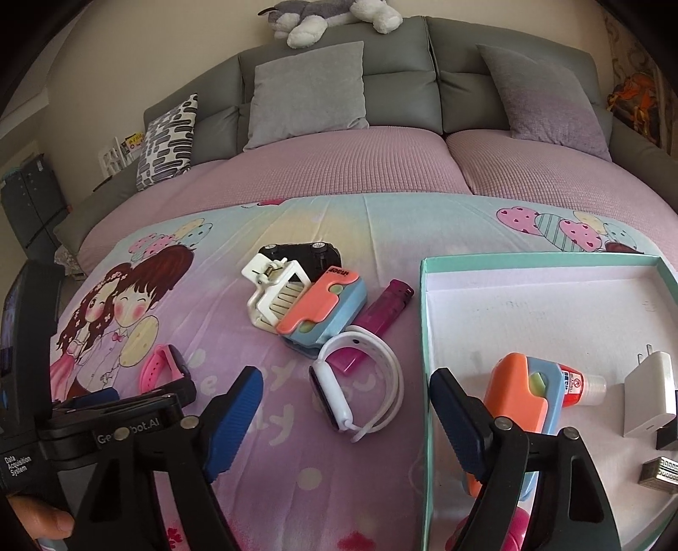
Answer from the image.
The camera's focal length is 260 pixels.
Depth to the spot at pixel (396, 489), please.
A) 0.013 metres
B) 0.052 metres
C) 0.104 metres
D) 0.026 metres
C)
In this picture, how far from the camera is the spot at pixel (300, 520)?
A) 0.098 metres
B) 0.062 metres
A)
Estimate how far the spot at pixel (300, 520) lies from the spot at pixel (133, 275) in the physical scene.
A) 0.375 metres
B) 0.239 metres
A)
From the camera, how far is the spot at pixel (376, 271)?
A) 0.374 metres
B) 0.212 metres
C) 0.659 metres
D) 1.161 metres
B)
